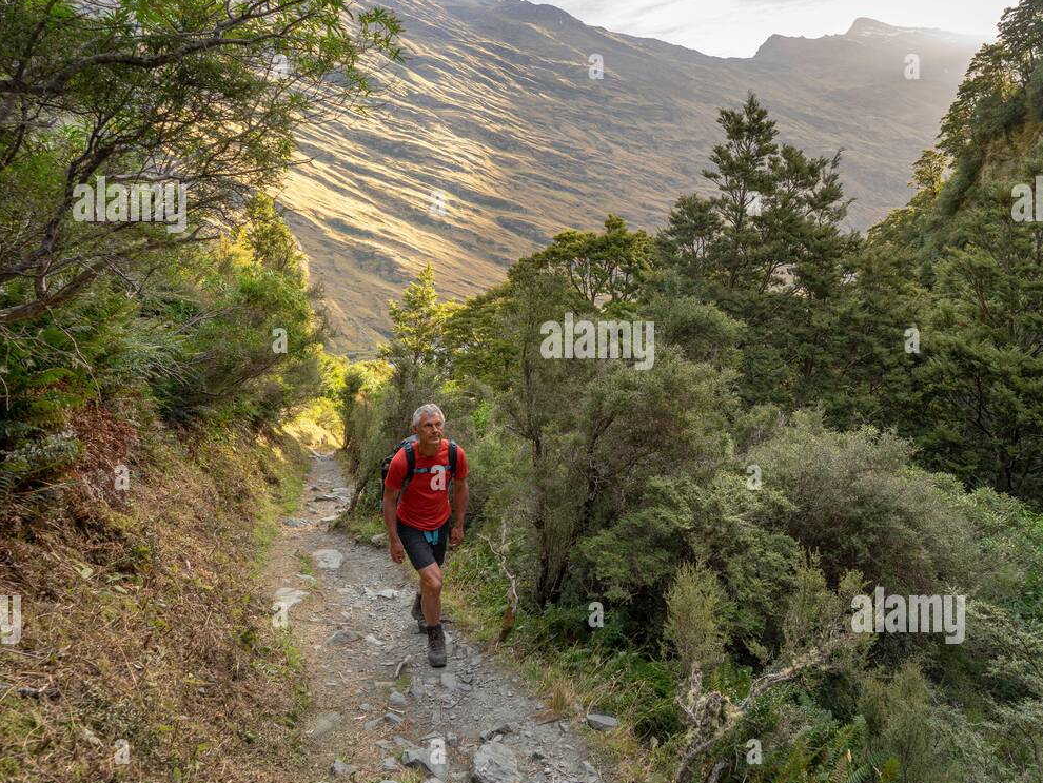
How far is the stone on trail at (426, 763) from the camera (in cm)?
396.3
